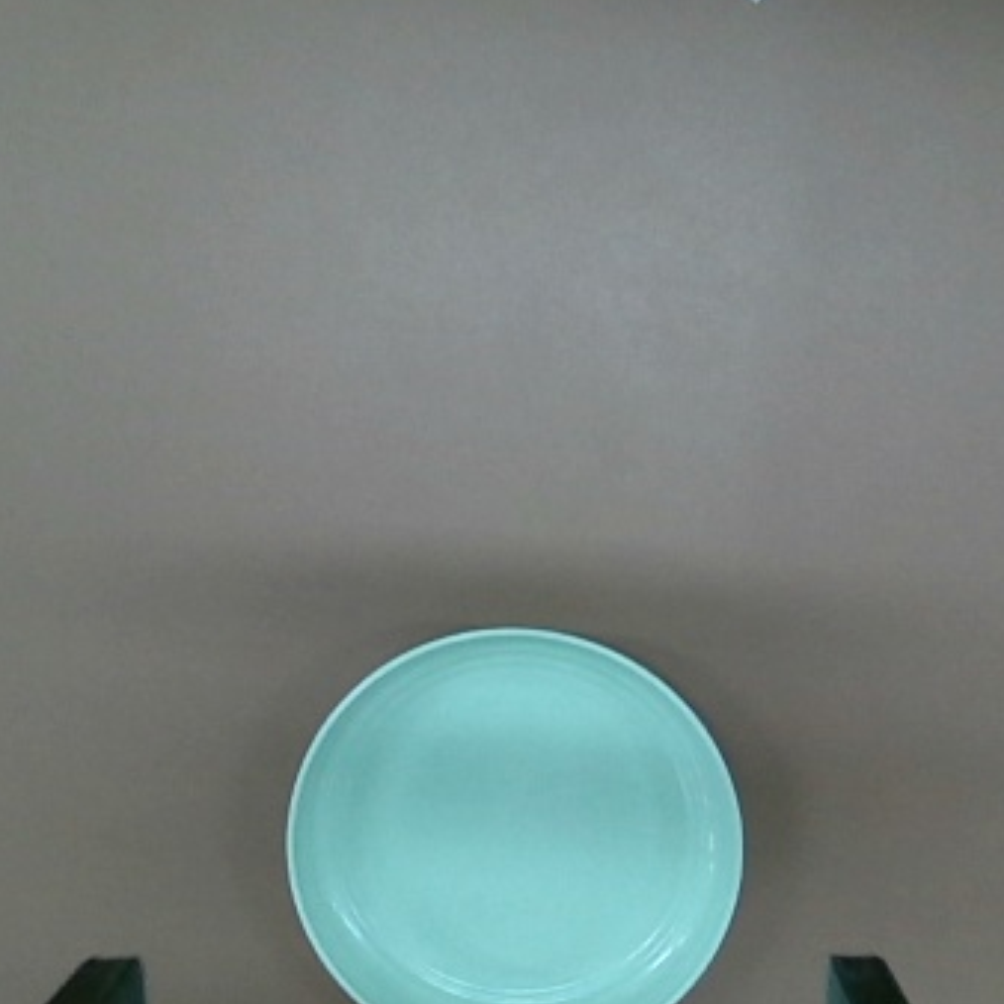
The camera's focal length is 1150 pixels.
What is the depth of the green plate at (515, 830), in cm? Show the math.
Physical size ~ 19.7 cm
Edges: (289, 846), (741, 846)
Size in pixels = 741 - 289 = 452 px
Distance from the camera = focal length * physical size / size in pixels = 1150 * 19.7 / 452 = 50.1 cm
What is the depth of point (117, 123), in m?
0.487
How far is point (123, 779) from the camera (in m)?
0.523
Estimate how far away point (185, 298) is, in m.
0.496
